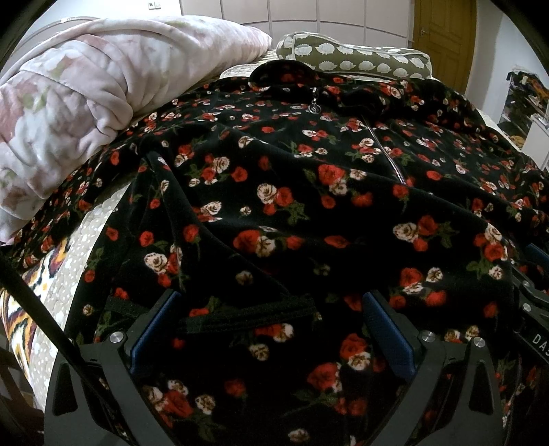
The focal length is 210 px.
1. Length of the straight line joining the point at [178, 191] and the point at [300, 120]?
1: 16.0 cm
2: 39.1 cm
3: 25.0 cm
4: 61.2 cm
1
2. Now find how far the point at [232, 122] is from the point at [255, 247].
1: 17.4 cm
2: 37.6 cm
3: 176.0 cm
4: 81.3 cm
1
3. From the camera's viewpoint, is the point at [232, 122] closer in than the point at [130, 330]?
1: Yes
2: No
2
4. What's the depth of the point at [178, 191] in this frame?
1: 6.8 cm
2: 12.0 cm
2
5. what is distance between the point at [130, 330] and the point at [432, 305]
1: 26.4 cm
2: 14.2 cm
2
6. Which one's further back, the point at [255, 247] or the point at [300, 120]?
1: the point at [255, 247]
2: the point at [300, 120]
2
